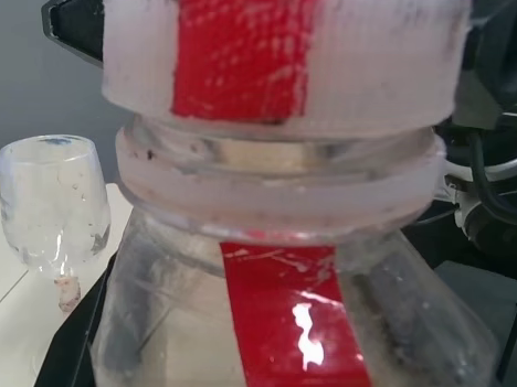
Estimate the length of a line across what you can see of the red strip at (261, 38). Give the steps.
Real size: about 1.7 cm
Edge pixels: (178, 35), (308, 41)
Size in pixels = sqrt((308 - 178)^2 + (41 - 35)^2) = 130 px
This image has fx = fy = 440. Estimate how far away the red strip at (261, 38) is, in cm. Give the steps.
Depth = focal length * real size / size in pixels = 440 * 1.7 / 130 = 5.8 cm
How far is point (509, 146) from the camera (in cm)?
24.6
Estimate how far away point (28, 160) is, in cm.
25.8
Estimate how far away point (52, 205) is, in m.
0.26
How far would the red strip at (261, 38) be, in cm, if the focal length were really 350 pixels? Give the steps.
Depth = focal length * real size / size in pixels = 350 * 1.7 / 130 = 4.6 cm
